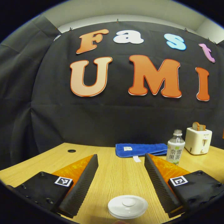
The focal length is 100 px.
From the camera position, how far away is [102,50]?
0.586 metres

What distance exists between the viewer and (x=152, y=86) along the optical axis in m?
0.556

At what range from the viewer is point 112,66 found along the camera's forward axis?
59.0cm

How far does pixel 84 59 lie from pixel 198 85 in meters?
0.825

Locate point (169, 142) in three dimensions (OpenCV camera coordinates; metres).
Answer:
(0.176, 0.107, 0.257)

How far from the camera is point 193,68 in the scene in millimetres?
461

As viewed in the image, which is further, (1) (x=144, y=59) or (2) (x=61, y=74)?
(2) (x=61, y=74)

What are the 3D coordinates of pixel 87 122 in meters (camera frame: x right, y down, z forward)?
(-0.169, 0.079, 0.651)

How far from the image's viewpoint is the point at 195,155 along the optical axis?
1.203 feet

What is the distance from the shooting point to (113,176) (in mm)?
319

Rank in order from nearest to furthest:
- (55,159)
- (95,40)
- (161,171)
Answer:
(161,171), (55,159), (95,40)

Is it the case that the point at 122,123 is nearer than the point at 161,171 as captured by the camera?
No

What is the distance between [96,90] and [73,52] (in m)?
0.427

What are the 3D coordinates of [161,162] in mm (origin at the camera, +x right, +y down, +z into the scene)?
(63, 76, 103)

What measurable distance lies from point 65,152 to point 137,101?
570 millimetres

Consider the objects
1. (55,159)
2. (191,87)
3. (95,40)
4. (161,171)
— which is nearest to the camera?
(161,171)

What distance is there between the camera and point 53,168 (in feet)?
1.050

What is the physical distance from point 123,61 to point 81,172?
0.672 metres

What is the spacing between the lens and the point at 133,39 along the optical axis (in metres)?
0.542

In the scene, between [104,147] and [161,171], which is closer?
[161,171]

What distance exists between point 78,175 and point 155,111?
582 mm

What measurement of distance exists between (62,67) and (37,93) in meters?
0.292

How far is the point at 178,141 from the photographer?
0.236 m
